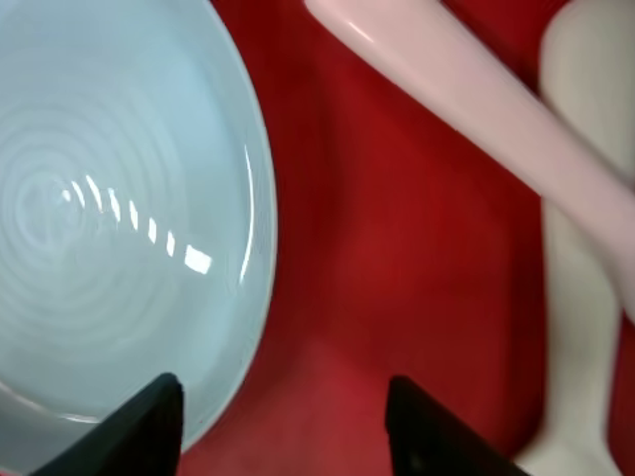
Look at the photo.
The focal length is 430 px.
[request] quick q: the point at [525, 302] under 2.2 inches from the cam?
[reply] No
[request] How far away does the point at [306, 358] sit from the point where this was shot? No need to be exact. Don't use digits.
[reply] Five inches
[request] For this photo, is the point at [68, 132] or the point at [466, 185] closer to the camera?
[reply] The point at [466, 185]
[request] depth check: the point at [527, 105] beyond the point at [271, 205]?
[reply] No
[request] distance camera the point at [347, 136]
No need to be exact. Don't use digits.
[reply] Five inches
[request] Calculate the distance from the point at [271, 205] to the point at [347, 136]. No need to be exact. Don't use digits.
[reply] One inch
